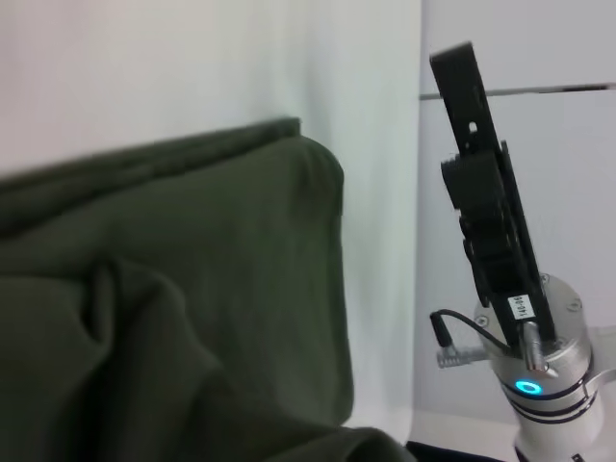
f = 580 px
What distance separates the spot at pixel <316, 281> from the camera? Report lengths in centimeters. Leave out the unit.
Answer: 38.0
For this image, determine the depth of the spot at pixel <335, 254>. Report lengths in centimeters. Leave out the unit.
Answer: 40.8
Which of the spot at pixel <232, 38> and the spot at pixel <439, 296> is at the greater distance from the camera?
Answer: spot at pixel <439, 296>
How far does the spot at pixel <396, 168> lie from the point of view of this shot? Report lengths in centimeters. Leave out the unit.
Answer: 60.2
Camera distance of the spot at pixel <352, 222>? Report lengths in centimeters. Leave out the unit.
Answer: 48.1
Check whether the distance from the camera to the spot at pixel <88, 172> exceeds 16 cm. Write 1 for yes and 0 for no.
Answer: 1
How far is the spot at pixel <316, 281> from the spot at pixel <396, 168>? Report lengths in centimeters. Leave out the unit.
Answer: 25.8
